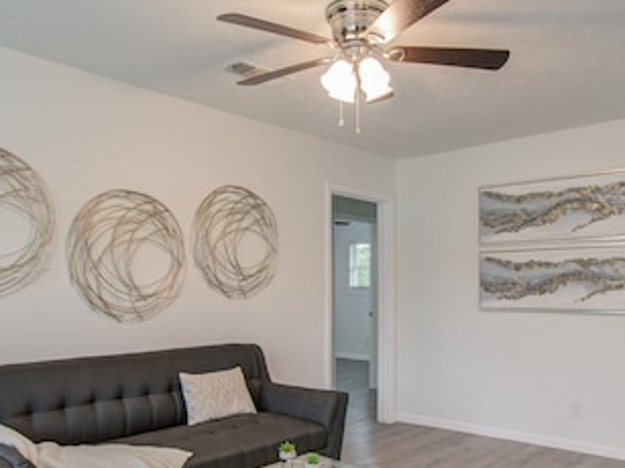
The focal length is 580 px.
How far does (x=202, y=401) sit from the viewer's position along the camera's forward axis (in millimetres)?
3396

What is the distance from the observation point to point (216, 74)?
3.47m

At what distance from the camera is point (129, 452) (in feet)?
8.79

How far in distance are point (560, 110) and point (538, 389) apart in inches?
83.8

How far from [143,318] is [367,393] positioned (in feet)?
12.4

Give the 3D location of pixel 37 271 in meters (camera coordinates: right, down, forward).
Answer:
(-1.50, 0.22, 3.18)

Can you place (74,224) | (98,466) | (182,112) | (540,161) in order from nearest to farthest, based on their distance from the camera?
1. (98,466)
2. (74,224)
3. (182,112)
4. (540,161)

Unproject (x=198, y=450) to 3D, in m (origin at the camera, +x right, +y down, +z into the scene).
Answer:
(-0.57, 1.09, 2.83)

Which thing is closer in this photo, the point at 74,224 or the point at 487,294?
the point at 74,224

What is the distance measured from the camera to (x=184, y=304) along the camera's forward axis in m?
3.86

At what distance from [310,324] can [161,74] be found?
2.23 m

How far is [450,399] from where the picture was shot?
5068mm

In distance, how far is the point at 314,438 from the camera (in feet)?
10.8

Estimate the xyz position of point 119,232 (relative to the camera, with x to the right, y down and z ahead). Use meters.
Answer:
(-1.17, 0.01, 3.54)

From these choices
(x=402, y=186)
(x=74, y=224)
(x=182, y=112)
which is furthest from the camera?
(x=402, y=186)

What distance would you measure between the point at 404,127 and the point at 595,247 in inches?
66.5

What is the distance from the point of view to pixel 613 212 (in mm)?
4308

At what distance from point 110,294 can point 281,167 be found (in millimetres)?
1703

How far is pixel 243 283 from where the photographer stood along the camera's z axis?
4230 millimetres

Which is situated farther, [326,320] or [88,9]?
[326,320]

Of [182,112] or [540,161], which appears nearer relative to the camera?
[182,112]

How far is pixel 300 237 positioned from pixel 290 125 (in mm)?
858

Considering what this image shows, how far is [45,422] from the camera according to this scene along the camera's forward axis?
2834mm
